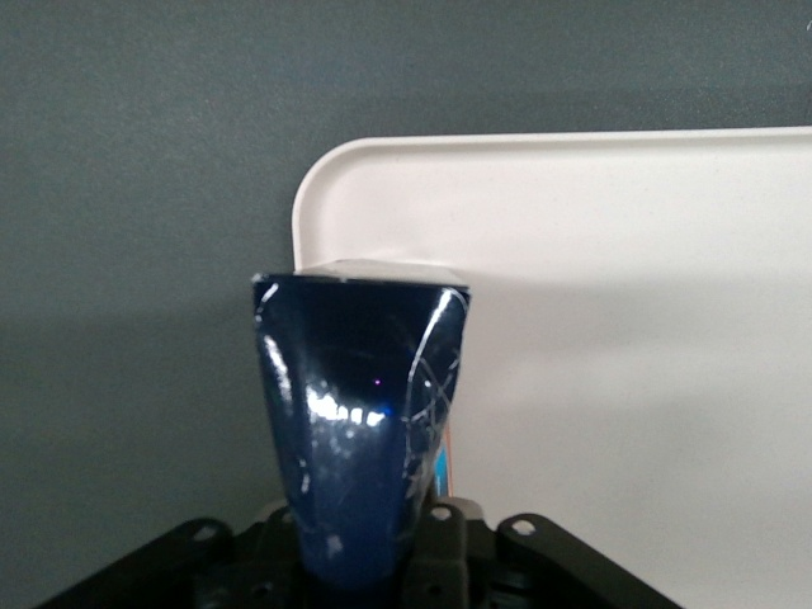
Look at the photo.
Work out how far the gripper fingertips are from the cookie box at column 363, row 430.
~0.078m
